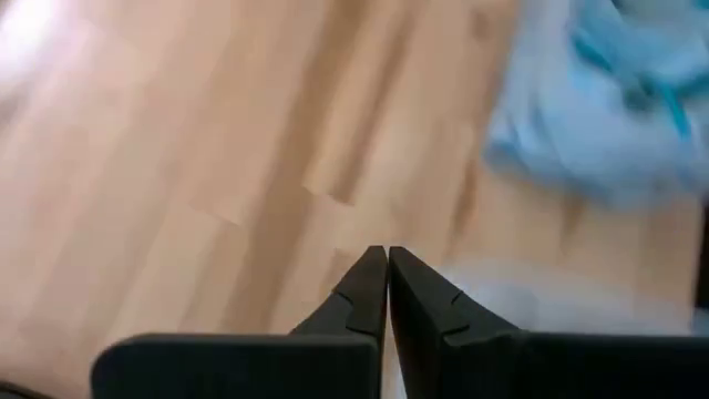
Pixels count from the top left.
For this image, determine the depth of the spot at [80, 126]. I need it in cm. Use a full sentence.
The spot at [80, 126] sits 31.8 cm from the camera.
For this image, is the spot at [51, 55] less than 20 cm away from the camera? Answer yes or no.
no
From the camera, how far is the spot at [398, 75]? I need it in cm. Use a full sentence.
The estimated depth of the spot at [398, 75] from the camera is 34.8 cm.
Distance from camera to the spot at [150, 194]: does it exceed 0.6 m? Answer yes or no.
no
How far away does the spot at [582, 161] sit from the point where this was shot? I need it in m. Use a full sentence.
Along the camera's viewing axis, the spot at [582, 161] is 0.295 m out.
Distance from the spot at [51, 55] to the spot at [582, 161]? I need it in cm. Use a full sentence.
The estimated distance from the spot at [51, 55] to the spot at [582, 161] is 48.1 cm.
